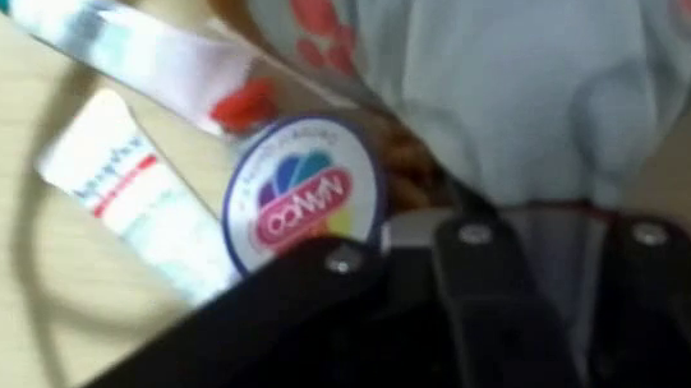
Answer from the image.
greater camera distance (the spot at pixel (30,264), the spot at pixel (574,295)): The spot at pixel (30,264)
greater camera distance (the spot at pixel (434,253), the spot at pixel (40,375)): The spot at pixel (40,375)
greater camera distance (the spot at pixel (535,359), the spot at pixel (447,183)): The spot at pixel (447,183)
the spot at pixel (205,327) distance from lens: 108 millimeters
the spot at pixel (535,359) distance from the spot at pixel (447,183): 55 millimeters
